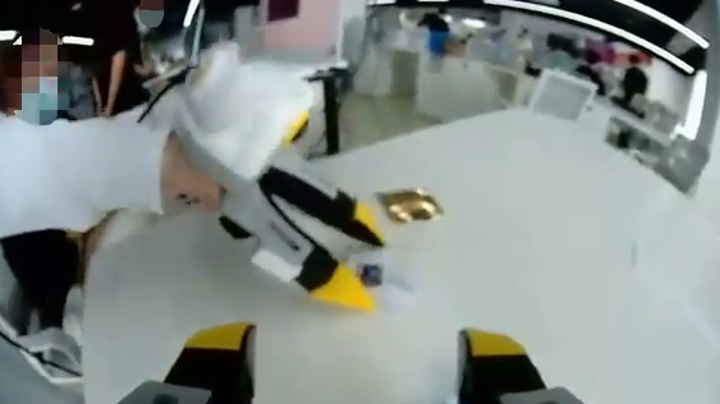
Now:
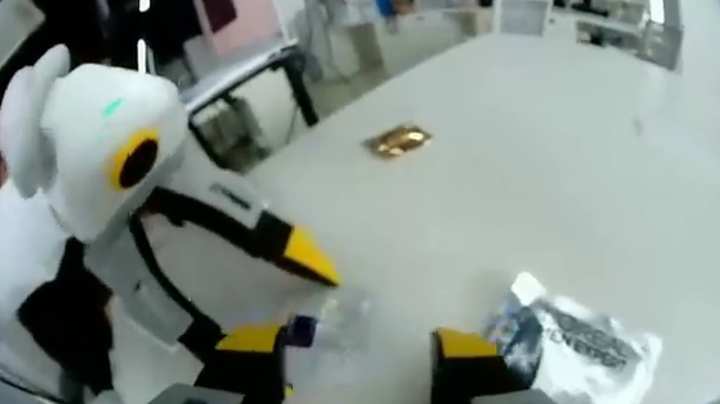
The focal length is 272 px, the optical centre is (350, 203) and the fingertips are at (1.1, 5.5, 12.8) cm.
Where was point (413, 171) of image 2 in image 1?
[416, 243]
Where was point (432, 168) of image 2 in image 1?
[434, 246]
